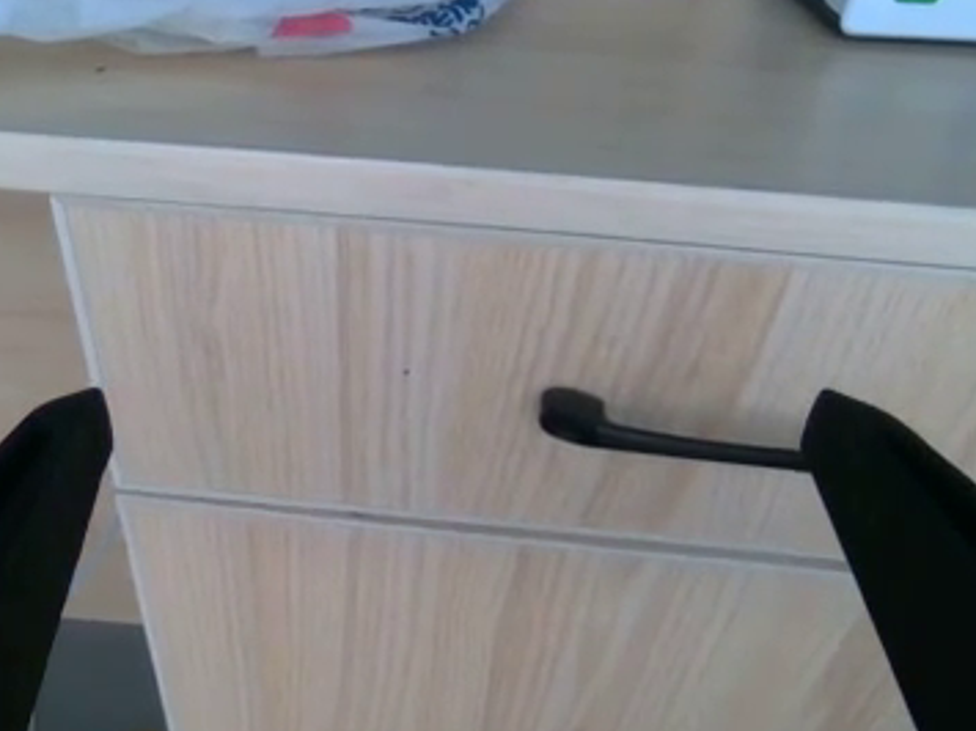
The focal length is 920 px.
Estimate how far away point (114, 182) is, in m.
0.273
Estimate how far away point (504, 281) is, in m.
0.288
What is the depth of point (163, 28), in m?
0.280
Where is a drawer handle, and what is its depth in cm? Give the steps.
Position in the image: (573, 410)
Edges: (540, 407), (768, 469)
Size in the image = √((768 - 540)² + (469 - 407)²) = 236 px
Physical size ≈ 7.8 cm
Distance = focal length × physical size / size in the image = 920 × 7.8 / 236 = 30.4 cm
